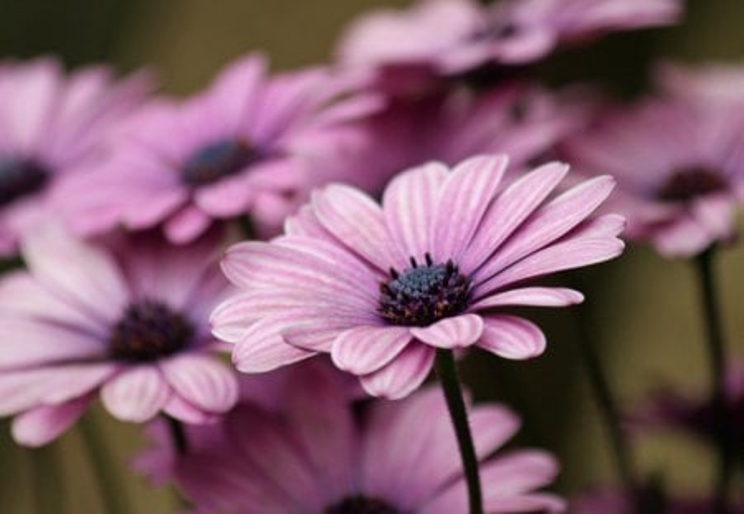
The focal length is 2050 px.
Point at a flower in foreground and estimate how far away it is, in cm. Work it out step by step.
Location: (414, 271)
Opposite edges: (215, 324), (619, 218)
Size in pixels = sqrt((619 - 215)^2 + (324 - 218)^2) = 418 px
Physical size: about 6.2 cm
Distance from the camera = focal length * physical size / size in pixels = 2050 * 6.2 / 418 = 30.4 cm
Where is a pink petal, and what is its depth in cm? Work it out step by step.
Location: (531, 298)
Opposite edges: (472, 306), (582, 295)
Size in pixels = sqrt((582 - 472)^2 + (306 - 295)^2) = 111 px
Physical size: about 1.5 cm
Distance from the camera = focal length * physical size / size in pixels = 2050 * 1.5 / 111 = 27.7 cm
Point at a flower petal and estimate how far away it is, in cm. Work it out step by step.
Location: (465, 204)
Opposite edges: (435, 260), (495, 156)
Size in pixels = sqrt((495 - 435)^2 + (260 - 156)^2) = 120 px
Physical size: about 1.9 cm
Distance from the camera = focal length * physical size / size in pixels = 2050 * 1.9 / 120 = 32.5 cm
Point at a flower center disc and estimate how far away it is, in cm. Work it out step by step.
Location: (424, 295)
Opposite edges: (377, 308), (470, 283)
Size in pixels = sqrt((470 - 377)^2 + (308 - 283)^2) = 96 px
Physical size: about 1.4 cm
Distance from the camera = focal length * physical size / size in pixels = 2050 * 1.4 / 96 = 29.9 cm
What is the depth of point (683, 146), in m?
0.392
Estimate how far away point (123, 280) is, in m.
0.363
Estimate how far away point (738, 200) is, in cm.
35.4
